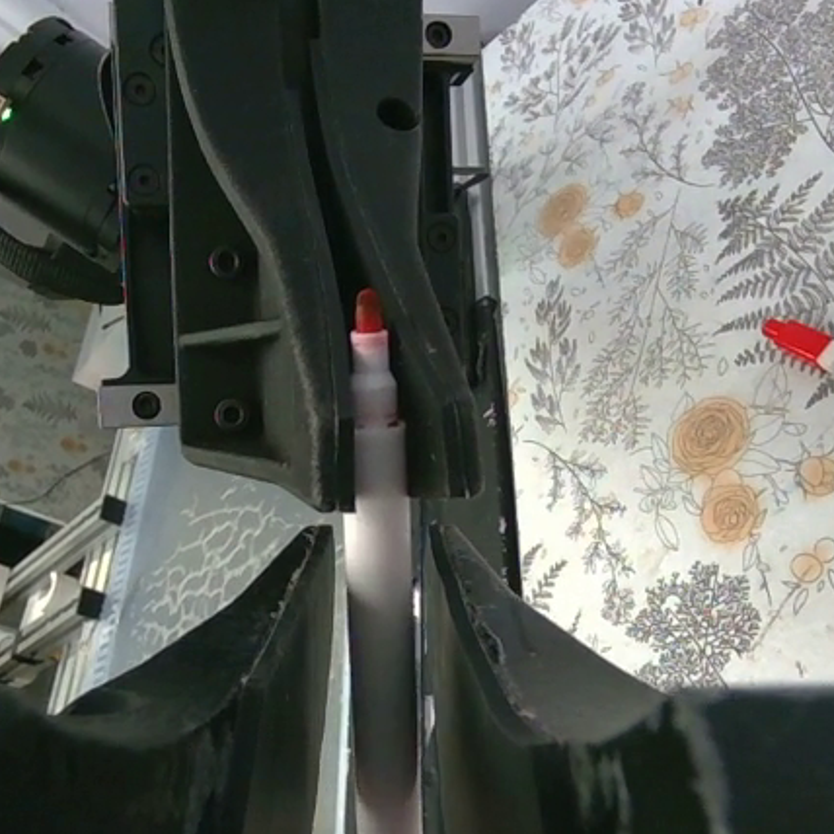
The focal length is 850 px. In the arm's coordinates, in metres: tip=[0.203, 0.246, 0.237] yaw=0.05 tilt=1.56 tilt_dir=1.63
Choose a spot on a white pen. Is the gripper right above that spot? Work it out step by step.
White pen: pixel (379, 519)
Where the gripper would land: (379, 534)
Error right in the picture ≈ 0.027 m
Error up in the picture ≈ -0.020 m
Picture right, in the arm's axes = (cos(yaw), sin(yaw)) = (cos(0.05), sin(0.05)) = (0.999, 0.050)
Picture up, in the arm's axes = (-sin(yaw), cos(yaw)) = (-0.050, 0.999)
Move = error right × picture right + error up × picture up = 0.027 × (0.999, 0.050) + (-0.020) × (-0.050, 0.999) = (0.028, -0.019) m
Goal = tip + move = (0.203, 0.246) + (0.028, -0.019) = (0.231, 0.227) m
Length of the move = √(0.028² + (-0.019)²) = 0.034 m
Lined up (within 0.02 m)? 0.034 ≥ 0.02, so no
